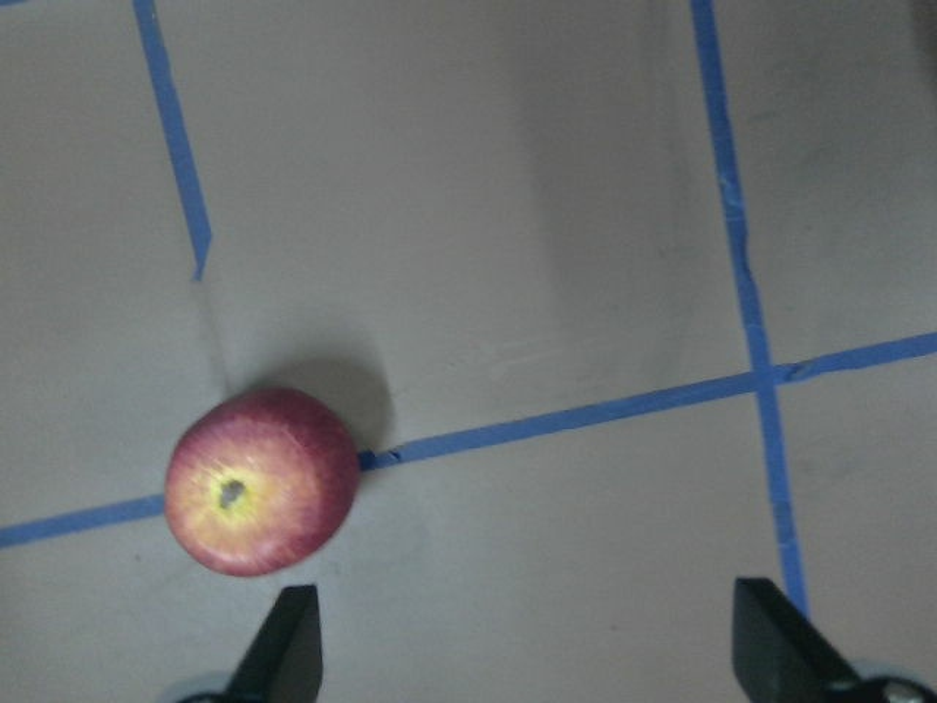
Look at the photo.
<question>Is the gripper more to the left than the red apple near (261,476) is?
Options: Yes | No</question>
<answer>No</answer>
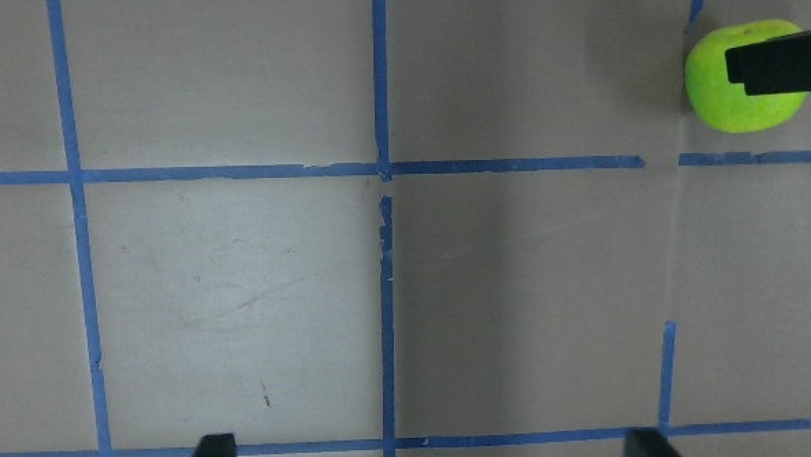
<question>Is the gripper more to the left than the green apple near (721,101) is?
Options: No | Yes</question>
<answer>Yes</answer>
